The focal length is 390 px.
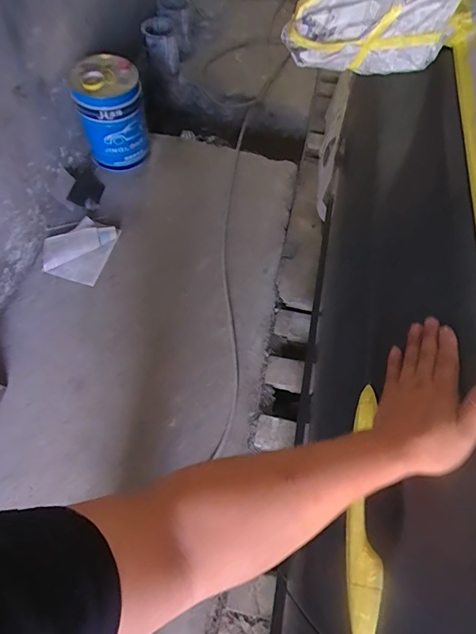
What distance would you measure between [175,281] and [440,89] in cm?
113.7

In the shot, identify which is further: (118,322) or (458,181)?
(118,322)

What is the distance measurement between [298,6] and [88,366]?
3.993ft

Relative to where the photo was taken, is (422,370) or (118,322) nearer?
(422,370)

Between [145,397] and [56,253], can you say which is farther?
[56,253]

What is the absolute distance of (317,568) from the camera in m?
0.512

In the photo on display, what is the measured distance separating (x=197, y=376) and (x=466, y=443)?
42.55 inches

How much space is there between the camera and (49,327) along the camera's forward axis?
1.434 metres

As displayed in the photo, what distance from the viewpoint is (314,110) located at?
2.091m

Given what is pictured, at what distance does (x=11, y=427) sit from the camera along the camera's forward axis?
4.146ft

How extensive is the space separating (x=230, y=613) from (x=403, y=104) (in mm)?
1312

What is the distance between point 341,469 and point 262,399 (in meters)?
1.071

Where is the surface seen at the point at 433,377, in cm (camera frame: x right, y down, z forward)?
(20.0, 6.2, 39.6)

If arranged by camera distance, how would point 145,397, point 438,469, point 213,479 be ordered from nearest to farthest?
point 213,479, point 438,469, point 145,397

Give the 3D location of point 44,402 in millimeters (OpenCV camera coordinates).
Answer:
(-652, 289, 1302)

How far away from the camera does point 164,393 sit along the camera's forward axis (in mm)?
1351

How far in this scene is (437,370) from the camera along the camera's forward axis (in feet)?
1.308

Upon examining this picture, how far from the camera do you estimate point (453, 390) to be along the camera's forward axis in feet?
1.224

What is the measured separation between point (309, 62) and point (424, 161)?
231 millimetres

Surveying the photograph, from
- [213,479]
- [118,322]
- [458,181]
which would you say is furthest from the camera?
[118,322]

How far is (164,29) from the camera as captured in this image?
7.021 ft

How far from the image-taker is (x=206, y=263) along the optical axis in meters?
1.618

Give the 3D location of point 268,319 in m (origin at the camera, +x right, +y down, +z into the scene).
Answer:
(0.120, 0.009, 1.521)
